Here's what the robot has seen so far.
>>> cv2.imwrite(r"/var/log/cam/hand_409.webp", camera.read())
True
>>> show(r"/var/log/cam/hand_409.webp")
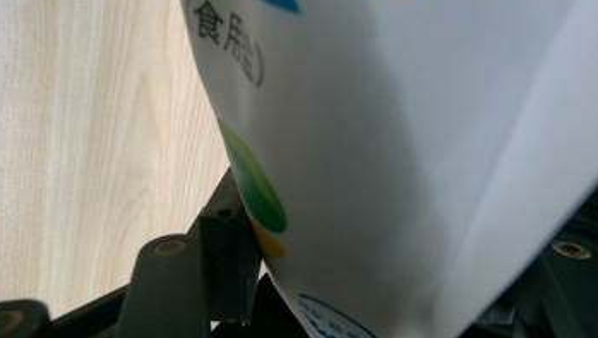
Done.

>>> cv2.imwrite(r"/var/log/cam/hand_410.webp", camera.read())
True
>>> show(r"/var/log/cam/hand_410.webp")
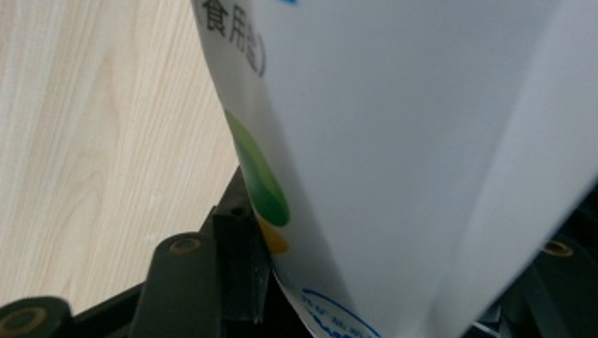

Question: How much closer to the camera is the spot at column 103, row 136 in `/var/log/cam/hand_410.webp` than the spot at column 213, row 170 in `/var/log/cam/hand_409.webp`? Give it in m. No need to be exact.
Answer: 0.09 m

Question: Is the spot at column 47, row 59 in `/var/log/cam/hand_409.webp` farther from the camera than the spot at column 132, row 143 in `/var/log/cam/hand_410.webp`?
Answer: no

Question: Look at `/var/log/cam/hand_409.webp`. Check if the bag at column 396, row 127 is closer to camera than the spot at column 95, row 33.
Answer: yes

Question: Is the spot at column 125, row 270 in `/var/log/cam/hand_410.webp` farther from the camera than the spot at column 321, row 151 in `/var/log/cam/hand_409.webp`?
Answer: yes

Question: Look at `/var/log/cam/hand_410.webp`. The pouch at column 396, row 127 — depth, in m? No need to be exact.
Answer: 0.05 m

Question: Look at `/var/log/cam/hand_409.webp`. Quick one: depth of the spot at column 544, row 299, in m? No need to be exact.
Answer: 0.06 m

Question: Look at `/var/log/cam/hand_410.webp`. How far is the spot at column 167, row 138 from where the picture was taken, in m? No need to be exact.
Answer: 0.29 m

